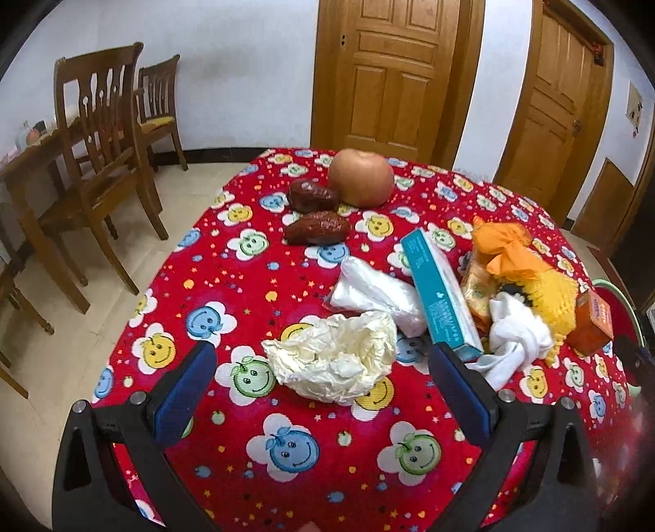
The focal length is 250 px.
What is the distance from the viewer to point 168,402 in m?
0.061

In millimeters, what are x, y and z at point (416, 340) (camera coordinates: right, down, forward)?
(65, 49, 166)

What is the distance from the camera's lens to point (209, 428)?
0.370 feet

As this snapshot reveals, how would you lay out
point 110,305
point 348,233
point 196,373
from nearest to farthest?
1. point 196,373
2. point 348,233
3. point 110,305

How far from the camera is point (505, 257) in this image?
0.489 feet

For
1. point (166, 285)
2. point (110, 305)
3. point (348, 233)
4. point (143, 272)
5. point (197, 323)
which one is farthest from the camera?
point (143, 272)

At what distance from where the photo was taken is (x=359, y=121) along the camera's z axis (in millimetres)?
1560

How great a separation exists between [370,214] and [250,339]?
17.2 cm

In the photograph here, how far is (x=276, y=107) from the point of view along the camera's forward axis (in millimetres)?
1338

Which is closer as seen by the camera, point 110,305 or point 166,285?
point 166,285

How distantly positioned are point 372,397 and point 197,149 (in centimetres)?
201.6

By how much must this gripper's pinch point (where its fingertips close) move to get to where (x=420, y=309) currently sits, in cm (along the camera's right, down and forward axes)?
(6.2, -1.0, 2.2)

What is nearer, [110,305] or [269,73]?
[110,305]

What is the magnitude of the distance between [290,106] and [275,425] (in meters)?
1.664

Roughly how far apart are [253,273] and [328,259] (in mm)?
63

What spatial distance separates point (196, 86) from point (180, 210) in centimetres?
90.6

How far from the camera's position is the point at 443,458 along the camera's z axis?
10.5cm

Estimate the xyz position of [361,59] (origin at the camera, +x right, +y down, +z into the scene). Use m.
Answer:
(0.243, -1.409, 1.222)

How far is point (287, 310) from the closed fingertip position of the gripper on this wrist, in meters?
0.054

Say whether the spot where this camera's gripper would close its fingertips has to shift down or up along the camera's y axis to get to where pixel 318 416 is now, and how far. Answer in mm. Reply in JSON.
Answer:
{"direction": "down", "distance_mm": 47}

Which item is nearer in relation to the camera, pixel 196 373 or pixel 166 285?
pixel 196 373

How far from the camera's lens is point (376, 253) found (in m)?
0.222

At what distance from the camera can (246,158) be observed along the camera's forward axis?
1.624 meters

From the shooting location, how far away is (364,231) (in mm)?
241

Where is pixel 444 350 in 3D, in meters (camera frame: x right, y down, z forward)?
(0.050, 0.033, 0.093)

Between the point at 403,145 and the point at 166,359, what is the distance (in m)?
1.904

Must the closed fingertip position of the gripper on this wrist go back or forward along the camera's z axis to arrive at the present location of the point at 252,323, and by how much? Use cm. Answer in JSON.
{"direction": "forward", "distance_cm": 3.7}
